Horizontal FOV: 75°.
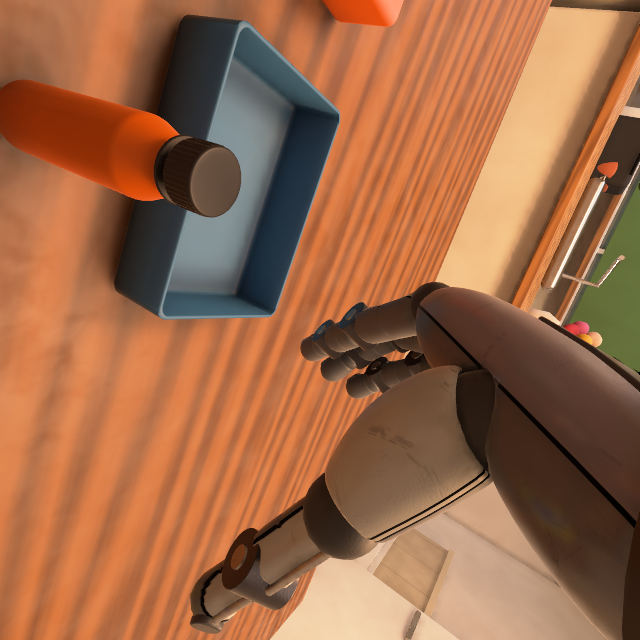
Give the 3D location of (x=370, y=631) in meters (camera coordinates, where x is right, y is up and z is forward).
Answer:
(0.248, -1.531, 2.054)

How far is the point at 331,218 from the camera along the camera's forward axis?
0.490 metres

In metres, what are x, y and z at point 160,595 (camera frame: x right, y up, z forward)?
(-0.194, -0.335, 0.509)

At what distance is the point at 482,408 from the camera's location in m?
0.075

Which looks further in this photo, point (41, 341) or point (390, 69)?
point (390, 69)

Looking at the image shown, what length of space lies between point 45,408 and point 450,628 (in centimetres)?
291.0

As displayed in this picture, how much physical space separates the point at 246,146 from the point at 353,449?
30.2 centimetres

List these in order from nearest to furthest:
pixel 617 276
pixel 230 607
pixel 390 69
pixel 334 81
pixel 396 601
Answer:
pixel 230 607 → pixel 334 81 → pixel 390 69 → pixel 396 601 → pixel 617 276

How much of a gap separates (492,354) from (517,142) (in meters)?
1.991

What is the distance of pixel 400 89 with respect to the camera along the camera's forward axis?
19.84 inches

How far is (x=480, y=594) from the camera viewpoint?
277.7 centimetres

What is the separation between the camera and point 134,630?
0.491m

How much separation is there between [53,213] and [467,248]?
5.970 feet

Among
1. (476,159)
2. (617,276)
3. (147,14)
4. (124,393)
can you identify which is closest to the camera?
(147,14)

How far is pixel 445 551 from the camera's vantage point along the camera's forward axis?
9.623 ft

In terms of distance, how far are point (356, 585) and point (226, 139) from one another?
2.563 m

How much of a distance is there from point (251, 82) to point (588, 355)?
1.031 feet

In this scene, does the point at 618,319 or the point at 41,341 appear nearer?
the point at 41,341

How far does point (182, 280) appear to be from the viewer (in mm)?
331

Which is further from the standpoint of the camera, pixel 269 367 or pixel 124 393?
pixel 269 367

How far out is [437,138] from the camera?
664 mm

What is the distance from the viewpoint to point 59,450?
30.2 centimetres

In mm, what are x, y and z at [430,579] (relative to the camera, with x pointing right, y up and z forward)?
(692, -1625, 2617)
